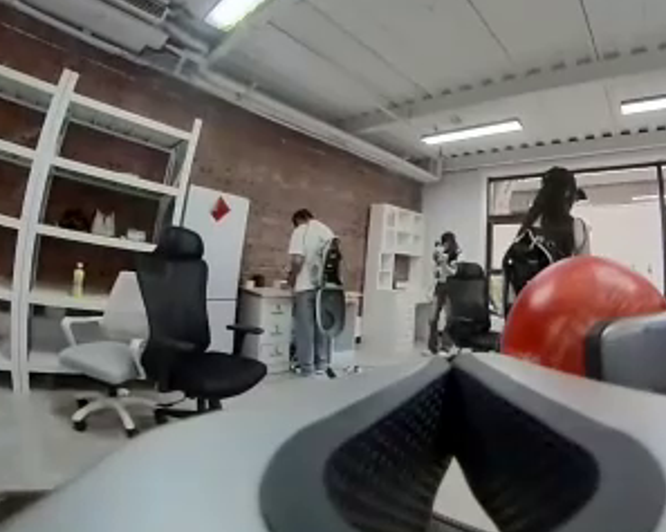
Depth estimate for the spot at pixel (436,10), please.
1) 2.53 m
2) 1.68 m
2
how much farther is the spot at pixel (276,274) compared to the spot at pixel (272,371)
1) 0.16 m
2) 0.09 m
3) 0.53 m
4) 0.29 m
3
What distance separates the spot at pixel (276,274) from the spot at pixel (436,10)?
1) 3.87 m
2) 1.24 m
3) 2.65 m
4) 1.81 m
3
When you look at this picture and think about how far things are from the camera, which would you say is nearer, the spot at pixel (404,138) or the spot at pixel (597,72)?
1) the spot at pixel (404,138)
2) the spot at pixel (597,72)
2
